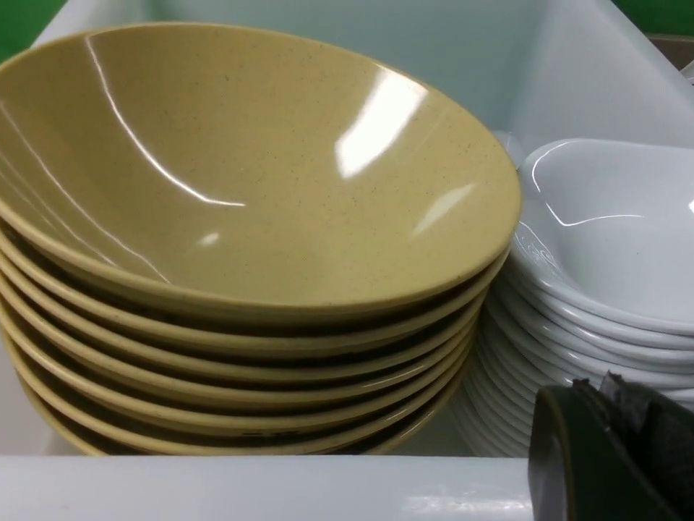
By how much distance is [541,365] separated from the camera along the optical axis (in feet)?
0.897

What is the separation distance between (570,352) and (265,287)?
0.146 m

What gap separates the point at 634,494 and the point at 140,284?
151mm

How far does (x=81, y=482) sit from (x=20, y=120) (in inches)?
6.57

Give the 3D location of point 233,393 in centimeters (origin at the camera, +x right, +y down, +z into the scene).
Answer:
(-3.7, 4.3, 21.0)

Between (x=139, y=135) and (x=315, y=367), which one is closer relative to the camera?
(x=315, y=367)

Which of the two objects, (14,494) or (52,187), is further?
(52,187)

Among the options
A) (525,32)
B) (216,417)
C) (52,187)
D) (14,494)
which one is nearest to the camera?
(14,494)

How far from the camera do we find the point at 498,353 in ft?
0.962

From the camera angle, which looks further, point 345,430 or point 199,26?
point 199,26

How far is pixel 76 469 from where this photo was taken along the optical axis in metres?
0.181

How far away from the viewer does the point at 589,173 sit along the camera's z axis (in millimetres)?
316

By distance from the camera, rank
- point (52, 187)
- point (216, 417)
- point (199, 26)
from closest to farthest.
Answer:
point (216, 417) < point (52, 187) < point (199, 26)

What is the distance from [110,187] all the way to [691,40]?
1.989 ft

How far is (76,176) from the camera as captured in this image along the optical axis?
300mm

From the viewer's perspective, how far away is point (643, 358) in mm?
247

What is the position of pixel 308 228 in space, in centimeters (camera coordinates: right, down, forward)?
(-2.1, -1.7, 35.2)

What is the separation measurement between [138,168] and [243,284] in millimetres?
81

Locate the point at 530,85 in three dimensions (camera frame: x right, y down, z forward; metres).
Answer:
(0.173, -0.164, 0.617)

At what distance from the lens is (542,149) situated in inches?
12.44

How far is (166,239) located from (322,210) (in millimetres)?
83

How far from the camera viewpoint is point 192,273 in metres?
0.326

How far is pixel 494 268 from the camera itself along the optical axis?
248mm
